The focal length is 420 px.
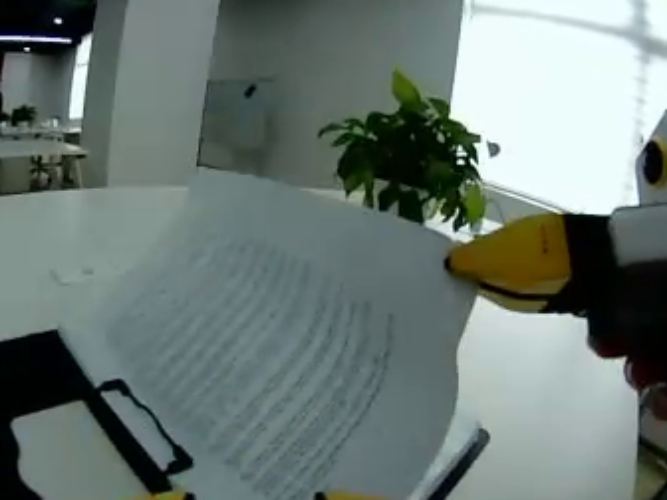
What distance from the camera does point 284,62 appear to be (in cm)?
316.7

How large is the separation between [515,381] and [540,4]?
256.9 cm

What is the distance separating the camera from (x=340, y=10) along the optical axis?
2.870 meters

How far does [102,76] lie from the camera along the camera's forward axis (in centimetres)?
241.9

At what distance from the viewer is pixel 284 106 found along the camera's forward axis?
3.176 meters

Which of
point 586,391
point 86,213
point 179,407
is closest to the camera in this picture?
point 179,407

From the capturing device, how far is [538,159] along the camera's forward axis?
219.5cm

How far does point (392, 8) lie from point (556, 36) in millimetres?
1176

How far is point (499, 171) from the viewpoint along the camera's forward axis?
2.342m

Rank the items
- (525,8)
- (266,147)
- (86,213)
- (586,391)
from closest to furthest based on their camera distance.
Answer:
1. (586,391)
2. (86,213)
3. (525,8)
4. (266,147)

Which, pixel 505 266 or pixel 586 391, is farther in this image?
pixel 586 391

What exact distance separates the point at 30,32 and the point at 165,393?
707.3cm

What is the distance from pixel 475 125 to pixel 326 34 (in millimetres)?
1377

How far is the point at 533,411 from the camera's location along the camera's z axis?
35.6 cm

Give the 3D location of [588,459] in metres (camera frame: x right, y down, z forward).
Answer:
(0.242, 0.174, 0.292)

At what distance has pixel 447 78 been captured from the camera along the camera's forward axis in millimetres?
2458

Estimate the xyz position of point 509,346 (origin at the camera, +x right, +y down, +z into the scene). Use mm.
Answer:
(233, 116, 501)

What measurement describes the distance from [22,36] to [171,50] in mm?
4433

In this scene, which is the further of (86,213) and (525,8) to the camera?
(525,8)

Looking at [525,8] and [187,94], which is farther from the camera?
[187,94]

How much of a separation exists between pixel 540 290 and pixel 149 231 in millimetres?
633

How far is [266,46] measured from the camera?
10.762ft

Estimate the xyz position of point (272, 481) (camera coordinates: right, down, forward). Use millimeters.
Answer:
(-29, 124, 199)
